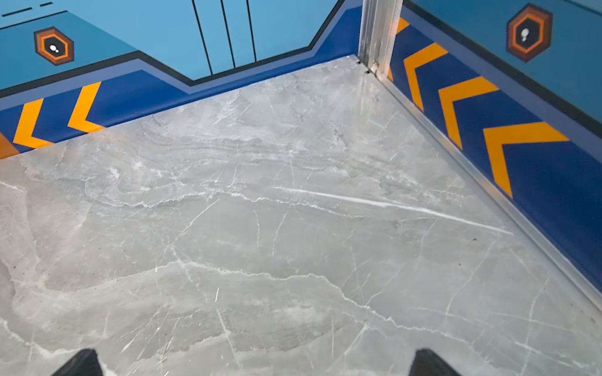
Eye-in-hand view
What distance separates the surface at (483, 255) from the camera?
A) 20.0 inches B) 34.2 inches C) 11.8 inches D) 6.9 inches
C) 11.8 inches
What distance separates the surface at (139, 255) from the camera?
A) 23.2 inches B) 6.0 inches C) 11.8 inches D) 45.8 inches
C) 11.8 inches
What distance separates the surface at (239, 191) from the camera?
A) 6.0 inches B) 9.1 inches C) 13.7 inches D) 4.0 inches
C) 13.7 inches
